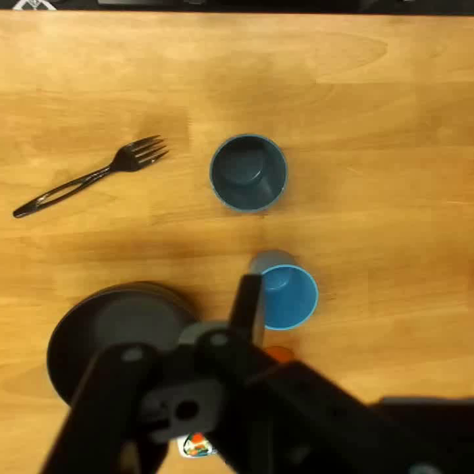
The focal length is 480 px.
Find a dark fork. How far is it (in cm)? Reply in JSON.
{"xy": [89, 177], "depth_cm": 51.7}
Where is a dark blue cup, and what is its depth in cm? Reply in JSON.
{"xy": [247, 174], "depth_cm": 55.2}
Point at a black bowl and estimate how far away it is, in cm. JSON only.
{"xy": [122, 322], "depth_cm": 57.4}
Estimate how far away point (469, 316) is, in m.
0.68
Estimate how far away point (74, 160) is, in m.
0.51
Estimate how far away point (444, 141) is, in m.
0.59
